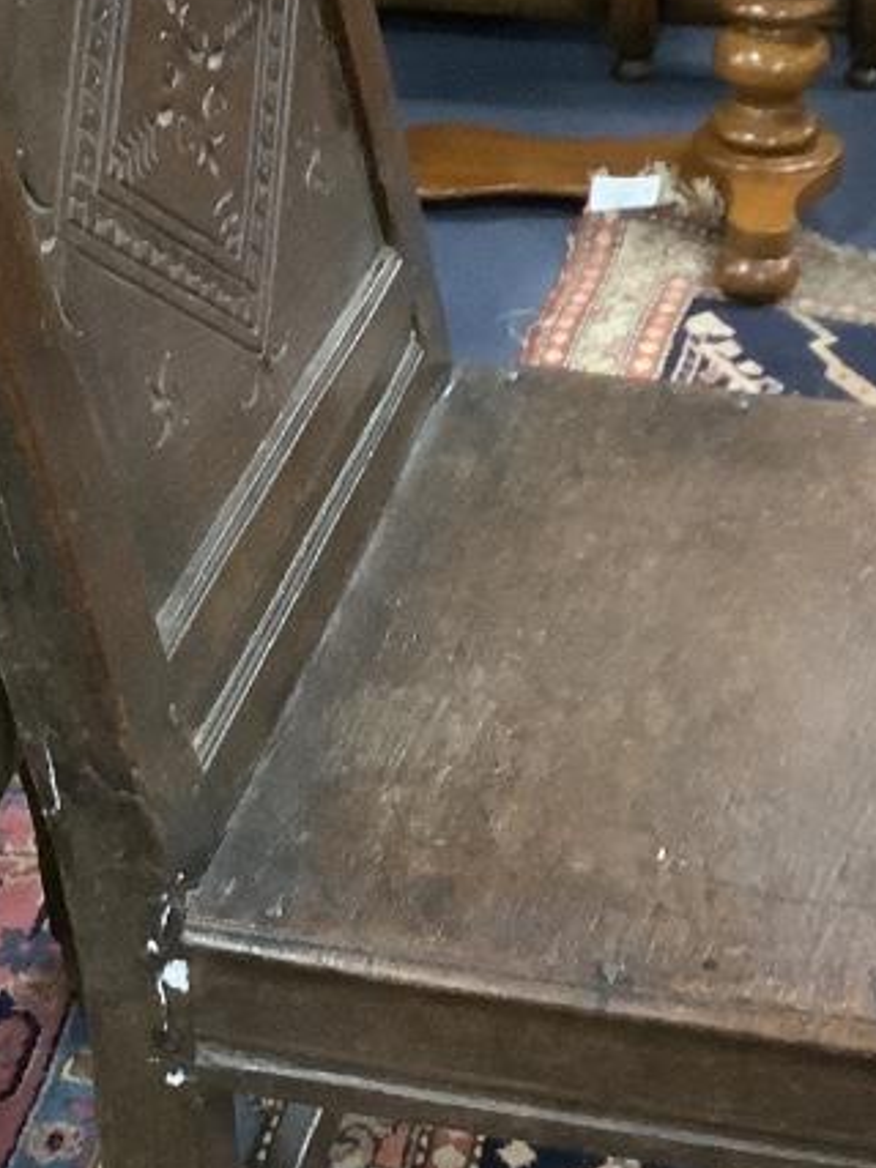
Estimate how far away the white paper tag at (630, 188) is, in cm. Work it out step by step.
Edge pixels: (584, 201), (676, 190)
Actual size ≈ 10.9 cm
Size in pixels = √((676 - 584)² + (201 - 190)²) = 93 px
Focal length ≈ 2310 px
Depth = focal length × actual size / size in pixels = 2310 × 10.9 / 93 = 270.7 cm
